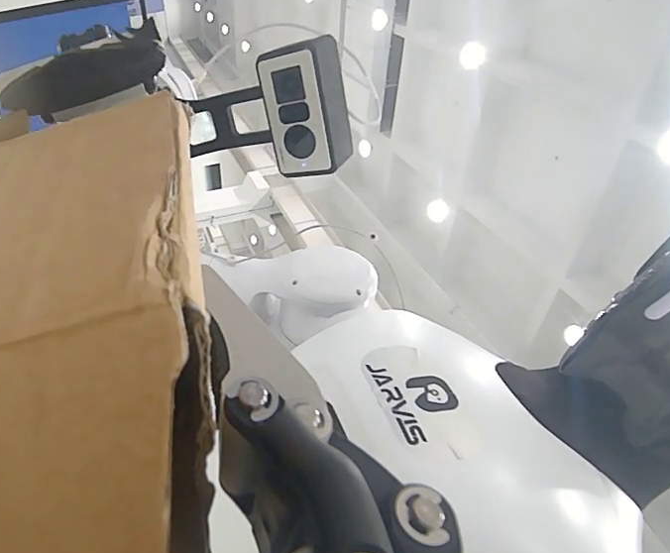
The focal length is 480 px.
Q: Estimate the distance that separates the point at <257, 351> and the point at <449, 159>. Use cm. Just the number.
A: 575.8
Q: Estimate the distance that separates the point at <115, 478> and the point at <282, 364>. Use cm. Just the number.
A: 4.7
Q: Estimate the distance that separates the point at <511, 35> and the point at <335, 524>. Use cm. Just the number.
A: 528.5
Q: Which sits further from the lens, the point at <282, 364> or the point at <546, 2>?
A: point at <546, 2>
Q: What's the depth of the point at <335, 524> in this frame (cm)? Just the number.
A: 7.0
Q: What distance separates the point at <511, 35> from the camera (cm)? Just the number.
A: 464.4
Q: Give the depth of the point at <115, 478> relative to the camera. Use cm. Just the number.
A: 5.2
